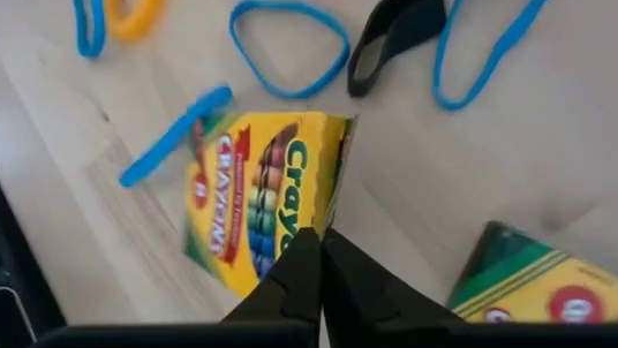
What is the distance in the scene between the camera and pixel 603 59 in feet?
0.527

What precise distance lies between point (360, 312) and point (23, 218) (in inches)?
9.79

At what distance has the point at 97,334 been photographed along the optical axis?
1.30 inches

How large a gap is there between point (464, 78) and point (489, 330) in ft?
0.508

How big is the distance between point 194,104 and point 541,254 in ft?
0.576

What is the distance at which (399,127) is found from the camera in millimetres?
176

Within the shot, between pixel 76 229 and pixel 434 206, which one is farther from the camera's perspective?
pixel 76 229

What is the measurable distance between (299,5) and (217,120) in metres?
0.080

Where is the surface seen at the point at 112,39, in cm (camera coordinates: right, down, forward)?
(-12.0, -8.2, 22.2)

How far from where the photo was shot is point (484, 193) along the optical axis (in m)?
0.165

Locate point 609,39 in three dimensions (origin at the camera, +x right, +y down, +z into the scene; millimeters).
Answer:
(123, -55, 161)

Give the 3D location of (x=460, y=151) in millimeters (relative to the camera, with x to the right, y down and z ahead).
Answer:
(67, -10, 169)

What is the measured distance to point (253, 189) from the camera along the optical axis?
0.446 ft

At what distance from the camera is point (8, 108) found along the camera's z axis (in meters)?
0.238

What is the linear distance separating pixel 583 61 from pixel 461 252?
0.308ft

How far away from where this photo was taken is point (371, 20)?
0.542 feet

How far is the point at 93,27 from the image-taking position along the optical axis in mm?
217

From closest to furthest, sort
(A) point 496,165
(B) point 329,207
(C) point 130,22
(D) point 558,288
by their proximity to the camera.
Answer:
(B) point 329,207 → (D) point 558,288 → (A) point 496,165 → (C) point 130,22

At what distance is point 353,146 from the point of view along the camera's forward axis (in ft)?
0.592

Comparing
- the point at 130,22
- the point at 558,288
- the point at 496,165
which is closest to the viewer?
the point at 558,288

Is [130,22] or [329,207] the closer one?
[329,207]

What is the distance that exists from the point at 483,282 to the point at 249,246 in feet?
0.310

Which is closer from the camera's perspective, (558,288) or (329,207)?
(329,207)
